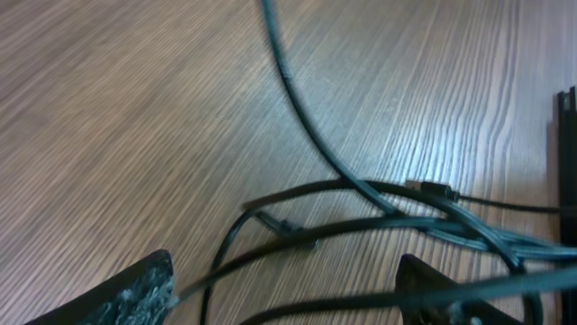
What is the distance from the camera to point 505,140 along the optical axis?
12.95 inches

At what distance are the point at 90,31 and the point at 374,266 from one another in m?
0.262

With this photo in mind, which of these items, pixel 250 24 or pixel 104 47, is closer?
pixel 104 47

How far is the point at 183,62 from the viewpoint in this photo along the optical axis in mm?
215

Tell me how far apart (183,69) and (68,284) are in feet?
0.493

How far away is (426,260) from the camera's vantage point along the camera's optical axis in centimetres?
23.8

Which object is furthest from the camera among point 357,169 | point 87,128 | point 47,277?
point 357,169

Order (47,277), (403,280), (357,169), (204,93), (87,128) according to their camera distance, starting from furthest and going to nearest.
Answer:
(357,169) > (204,93) > (87,128) > (47,277) > (403,280)

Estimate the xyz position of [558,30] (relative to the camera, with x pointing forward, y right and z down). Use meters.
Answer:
(0.482, 0.447, -0.220)

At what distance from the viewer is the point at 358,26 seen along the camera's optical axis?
30.0 cm

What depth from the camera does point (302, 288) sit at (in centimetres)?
19.4

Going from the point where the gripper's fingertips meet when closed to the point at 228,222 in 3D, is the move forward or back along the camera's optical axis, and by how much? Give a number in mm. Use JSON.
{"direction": "forward", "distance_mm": 95}

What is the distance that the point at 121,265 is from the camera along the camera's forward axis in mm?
162

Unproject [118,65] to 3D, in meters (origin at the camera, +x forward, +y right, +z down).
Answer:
(0.197, -0.116, -0.066)

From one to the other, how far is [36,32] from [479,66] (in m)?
0.435

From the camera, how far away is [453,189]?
0.273 m

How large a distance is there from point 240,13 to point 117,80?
0.117m

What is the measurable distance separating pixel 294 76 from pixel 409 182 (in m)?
0.137

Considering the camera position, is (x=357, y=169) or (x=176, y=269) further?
(x=357, y=169)

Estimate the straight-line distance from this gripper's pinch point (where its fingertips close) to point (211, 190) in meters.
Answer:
0.112

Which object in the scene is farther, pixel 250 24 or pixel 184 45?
pixel 250 24

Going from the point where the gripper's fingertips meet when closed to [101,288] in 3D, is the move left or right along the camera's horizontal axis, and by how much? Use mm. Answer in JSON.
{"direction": "left", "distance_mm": 42}

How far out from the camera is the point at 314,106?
0.246 m

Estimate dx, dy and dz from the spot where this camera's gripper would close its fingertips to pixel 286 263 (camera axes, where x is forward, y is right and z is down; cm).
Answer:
(10.1, -0.1, 3.3)

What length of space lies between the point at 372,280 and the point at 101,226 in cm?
18.3

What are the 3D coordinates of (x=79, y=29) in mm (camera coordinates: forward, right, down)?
(195, -142, -90)

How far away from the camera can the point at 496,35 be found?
400 millimetres
